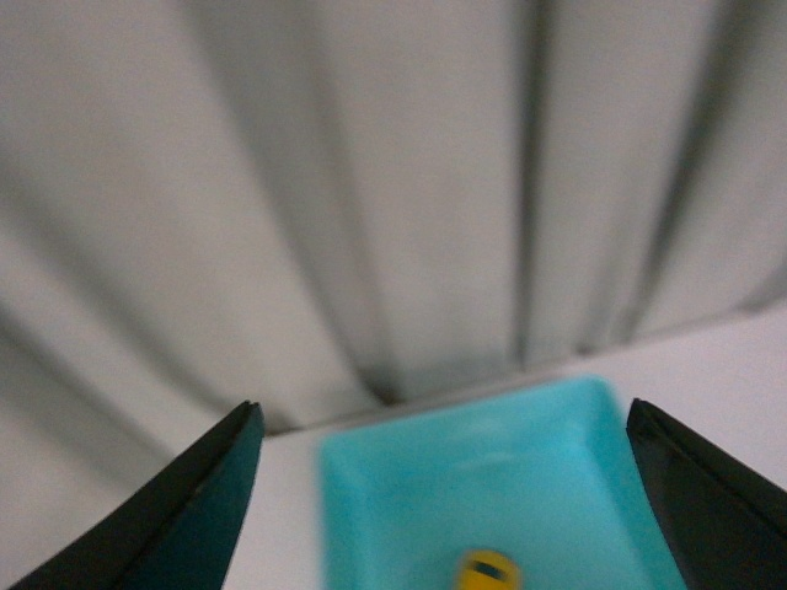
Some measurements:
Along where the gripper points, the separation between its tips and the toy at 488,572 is 6.0 inches.
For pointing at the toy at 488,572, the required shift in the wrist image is down.
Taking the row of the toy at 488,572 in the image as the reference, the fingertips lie above it.
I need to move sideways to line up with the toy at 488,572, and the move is 2.7 inches right.
